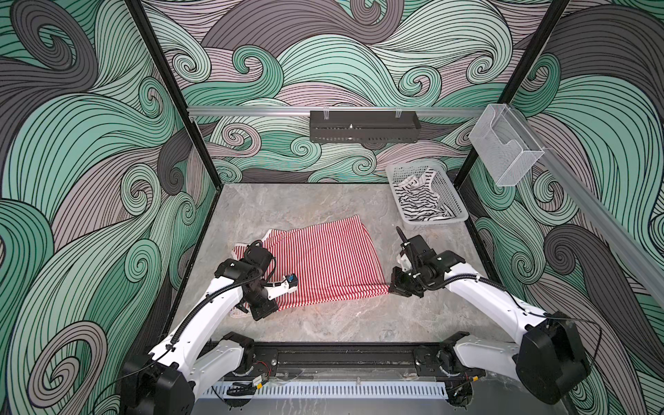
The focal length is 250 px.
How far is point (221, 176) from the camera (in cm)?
124.0
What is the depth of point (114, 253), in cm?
67.5
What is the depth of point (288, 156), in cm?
116.3
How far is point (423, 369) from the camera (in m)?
0.739
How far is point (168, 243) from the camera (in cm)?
90.0
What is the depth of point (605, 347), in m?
0.618
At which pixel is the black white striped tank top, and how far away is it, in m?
(419, 201), 1.133 m
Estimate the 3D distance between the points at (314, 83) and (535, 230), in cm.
89.6
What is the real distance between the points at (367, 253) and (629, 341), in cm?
68.2
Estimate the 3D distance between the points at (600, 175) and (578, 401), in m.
0.603
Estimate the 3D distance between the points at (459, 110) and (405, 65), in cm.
29.1
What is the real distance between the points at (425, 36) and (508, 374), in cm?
91.6
